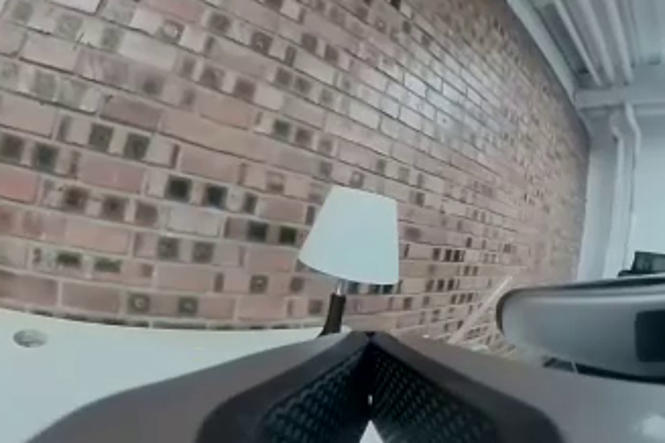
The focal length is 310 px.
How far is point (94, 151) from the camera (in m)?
0.454
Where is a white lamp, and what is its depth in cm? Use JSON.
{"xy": [350, 242], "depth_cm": 56.7}
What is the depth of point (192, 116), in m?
0.569
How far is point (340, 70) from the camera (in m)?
0.800
